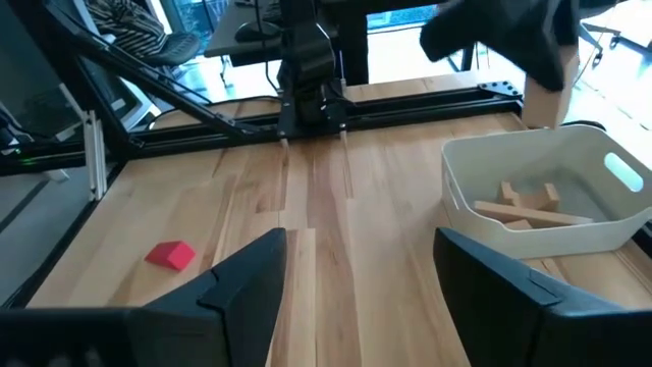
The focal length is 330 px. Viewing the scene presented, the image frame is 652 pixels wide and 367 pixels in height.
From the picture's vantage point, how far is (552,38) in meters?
0.249

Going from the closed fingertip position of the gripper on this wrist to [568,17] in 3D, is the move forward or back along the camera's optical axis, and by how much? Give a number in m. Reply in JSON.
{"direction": "forward", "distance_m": 0.132}

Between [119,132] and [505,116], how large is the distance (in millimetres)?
687

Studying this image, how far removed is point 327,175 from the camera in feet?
1.702

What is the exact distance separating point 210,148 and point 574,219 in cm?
56.7

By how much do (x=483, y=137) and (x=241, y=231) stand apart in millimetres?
338

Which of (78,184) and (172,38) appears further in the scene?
(172,38)

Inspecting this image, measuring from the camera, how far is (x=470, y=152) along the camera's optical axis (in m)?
0.422

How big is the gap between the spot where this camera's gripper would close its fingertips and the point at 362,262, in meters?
0.293

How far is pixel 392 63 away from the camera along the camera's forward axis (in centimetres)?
257.6

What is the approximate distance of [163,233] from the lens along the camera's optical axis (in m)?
0.468

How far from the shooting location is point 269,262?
0.085 metres

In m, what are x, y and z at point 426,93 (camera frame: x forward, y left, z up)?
(0.645, -0.184, 0.179)

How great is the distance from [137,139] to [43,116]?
0.961 meters

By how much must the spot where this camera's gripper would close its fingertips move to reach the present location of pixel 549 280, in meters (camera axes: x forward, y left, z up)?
(-0.041, -0.035, -0.002)

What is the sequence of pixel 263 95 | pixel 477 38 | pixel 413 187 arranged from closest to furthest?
pixel 477 38, pixel 413 187, pixel 263 95

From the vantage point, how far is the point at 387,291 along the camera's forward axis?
1.180 ft

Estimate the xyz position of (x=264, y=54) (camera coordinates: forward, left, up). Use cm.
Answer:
(86.9, 18.0, 34.4)

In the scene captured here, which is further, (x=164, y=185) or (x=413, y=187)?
(x=164, y=185)

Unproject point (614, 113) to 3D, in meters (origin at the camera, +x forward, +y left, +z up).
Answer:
(0.552, -0.476, 0.120)

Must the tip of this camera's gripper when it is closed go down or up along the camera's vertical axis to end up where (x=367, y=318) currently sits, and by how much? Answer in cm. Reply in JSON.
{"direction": "down", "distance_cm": 11.9}

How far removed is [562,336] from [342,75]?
86.7 centimetres

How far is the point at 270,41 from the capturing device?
852 millimetres

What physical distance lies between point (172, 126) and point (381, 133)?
1.356 ft

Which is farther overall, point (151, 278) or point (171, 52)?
point (171, 52)

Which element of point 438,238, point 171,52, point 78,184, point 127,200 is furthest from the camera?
point 171,52

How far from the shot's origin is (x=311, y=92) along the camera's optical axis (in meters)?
0.560
